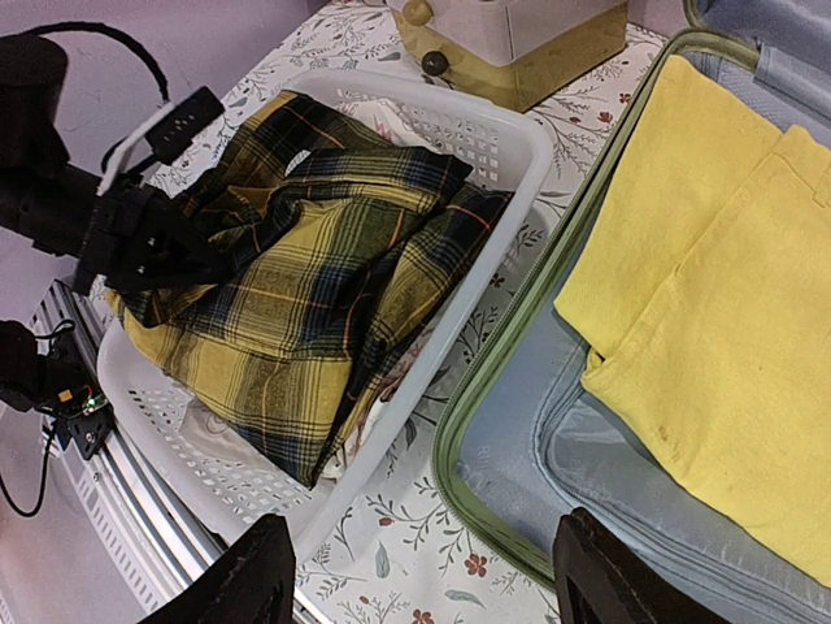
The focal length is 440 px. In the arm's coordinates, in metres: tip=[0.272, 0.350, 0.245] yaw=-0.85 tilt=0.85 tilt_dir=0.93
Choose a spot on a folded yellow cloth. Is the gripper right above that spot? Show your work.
Folded yellow cloth: pixel (727, 286)
Where the gripper would land: (483, 503)
Offset right in the image ≈ 0.162 m
Offset up in the image ≈ 0.109 m
Image right, in the arm's axes = (cos(yaw), sin(yaw)) = (cos(-0.85), sin(-0.85)) = (0.660, -0.751)
Image up, in the arm's axes = (-sin(yaw), cos(yaw)) = (0.751, 0.660)
Move = offset right · image right + offset up · image up = 0.162 · (0.660, -0.751) + 0.109 · (0.751, 0.660) = (0.189, -0.050) m
Target = tip + move = (0.272, 0.350) + (0.189, -0.050) = (0.461, 0.300) m
Distance to move = √(0.189² + (-0.050)²) = 0.196 m
Lined up (within 0.02 m)? 0.196 ≥ 0.02, so no
